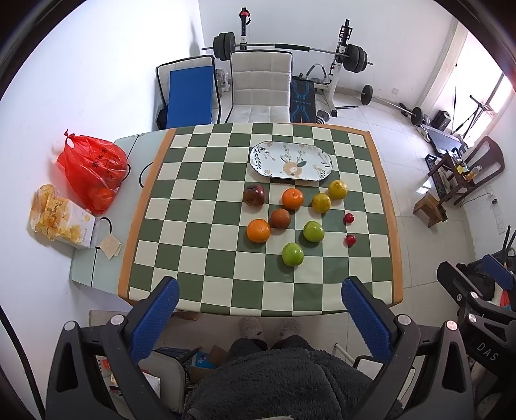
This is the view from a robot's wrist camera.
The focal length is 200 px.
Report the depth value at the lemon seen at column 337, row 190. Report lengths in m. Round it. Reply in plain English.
The lemon seen at column 337, row 190 lies at roughly 0.55 metres from the camera.
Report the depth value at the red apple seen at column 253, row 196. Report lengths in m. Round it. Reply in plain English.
The red apple seen at column 253, row 196 lies at roughly 0.54 metres from the camera.
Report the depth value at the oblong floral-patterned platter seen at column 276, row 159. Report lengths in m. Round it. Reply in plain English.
The oblong floral-patterned platter seen at column 276, row 159 lies at roughly 0.65 metres from the camera.
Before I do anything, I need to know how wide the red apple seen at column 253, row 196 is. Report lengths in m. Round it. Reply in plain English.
Side to side, the width of the red apple seen at column 253, row 196 is about 0.06 metres.
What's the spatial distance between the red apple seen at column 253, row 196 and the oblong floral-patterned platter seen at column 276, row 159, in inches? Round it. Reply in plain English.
The distance from the red apple seen at column 253, row 196 to the oblong floral-patterned platter seen at column 276, row 159 is 8 inches.
